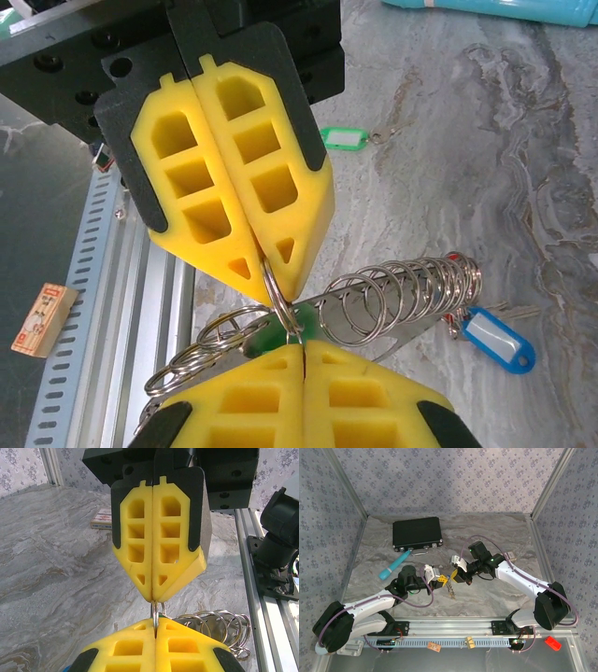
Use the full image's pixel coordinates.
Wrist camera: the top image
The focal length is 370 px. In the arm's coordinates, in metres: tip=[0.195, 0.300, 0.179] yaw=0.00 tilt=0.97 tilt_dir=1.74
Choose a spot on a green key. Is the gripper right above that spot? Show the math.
Green key: pixel (342, 138)
Where the gripper would land: (366, 400)
Gap right in the image ≈ 0.001 m
Gap up in the image ≈ 0.213 m
Image right, in the arm's axes = (cos(yaw), sin(yaw)) = (cos(0.00), sin(0.00)) = (1.000, 0.000)
Image up, in the arm's axes = (-sin(yaw), cos(yaw)) = (0.000, 1.000)
Move = gap right × image right + gap up × image up = 0.001 × (1.000, 0.000) + 0.213 × (0.000, 1.000) = (0.001, 0.213) m
Goal = tip + move = (0.195, 0.300) + (0.001, 0.213) = (0.196, 0.513) m
Length of the move = √(0.001² + 0.213²) = 0.213 m
Lined up (within 0.02 m)? 0.213 ≥ 0.02, so no
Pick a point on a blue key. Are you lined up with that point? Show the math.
Blue key: pixel (495, 341)
Where the gripper would land: (366, 400)
Gap right in the image ≈ 0.078 m
Gap up in the image ≈ 0.027 m
Image right, in the arm's axes = (cos(yaw), sin(yaw)) = (cos(0.00), sin(0.00)) = (1.000, 0.000)
Image up, in the arm's axes = (-sin(yaw), cos(yaw)) = (0.000, 1.000)
Move = gap right × image right + gap up × image up = 0.078 × (1.000, 0.000) + 0.027 × (0.000, 1.000) = (0.078, 0.027) m
Goal = tip + move = (0.195, 0.300) + (0.078, 0.027) = (0.273, 0.327) m
Length of the move = √(0.078² + 0.027²) = 0.083 m
Lined up (within 0.02 m)? 0.083 ≥ 0.02, so no
